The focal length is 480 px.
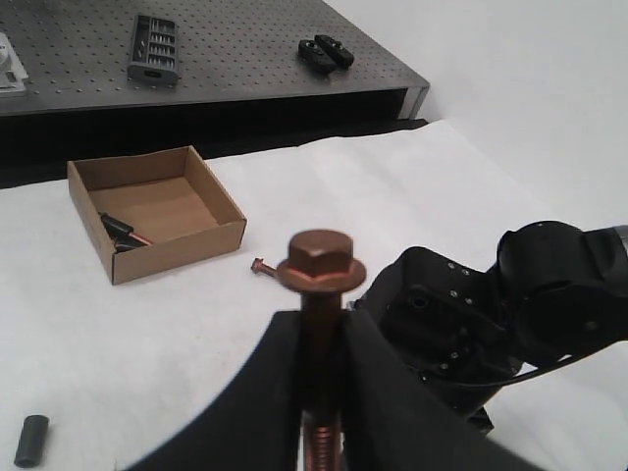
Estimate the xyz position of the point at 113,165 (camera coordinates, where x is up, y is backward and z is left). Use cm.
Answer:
(5.9, -58.1, 24.0)

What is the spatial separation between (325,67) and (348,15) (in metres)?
0.353

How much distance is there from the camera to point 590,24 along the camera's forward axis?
0.754 metres

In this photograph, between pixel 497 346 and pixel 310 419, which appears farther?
pixel 497 346

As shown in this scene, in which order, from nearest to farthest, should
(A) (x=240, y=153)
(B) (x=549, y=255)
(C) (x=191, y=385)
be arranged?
(B) (x=549, y=255), (C) (x=191, y=385), (A) (x=240, y=153)

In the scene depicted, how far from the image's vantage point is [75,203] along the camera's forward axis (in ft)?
1.854

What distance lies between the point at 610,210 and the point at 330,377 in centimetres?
83.2

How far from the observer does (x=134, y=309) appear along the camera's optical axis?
0.489m

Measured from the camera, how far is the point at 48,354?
431 millimetres

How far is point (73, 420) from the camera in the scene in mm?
397

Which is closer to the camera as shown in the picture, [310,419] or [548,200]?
[310,419]

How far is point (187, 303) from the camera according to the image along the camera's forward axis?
1.677 feet

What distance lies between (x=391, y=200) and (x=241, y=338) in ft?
1.165

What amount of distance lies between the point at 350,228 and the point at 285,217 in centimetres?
9.5

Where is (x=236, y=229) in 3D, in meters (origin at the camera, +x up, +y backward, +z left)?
(-0.016, -0.555, 0.089)

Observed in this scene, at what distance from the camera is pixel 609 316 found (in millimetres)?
267

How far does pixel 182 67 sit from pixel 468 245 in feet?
1.706

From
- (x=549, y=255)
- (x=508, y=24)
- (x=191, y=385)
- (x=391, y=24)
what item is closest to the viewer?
(x=549, y=255)

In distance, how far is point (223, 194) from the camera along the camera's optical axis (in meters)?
0.585

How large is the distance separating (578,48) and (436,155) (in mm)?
278

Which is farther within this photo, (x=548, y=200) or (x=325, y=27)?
(x=325, y=27)

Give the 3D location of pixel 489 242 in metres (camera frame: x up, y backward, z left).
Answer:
(-0.043, -0.745, -0.267)

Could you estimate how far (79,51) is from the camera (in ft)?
2.322
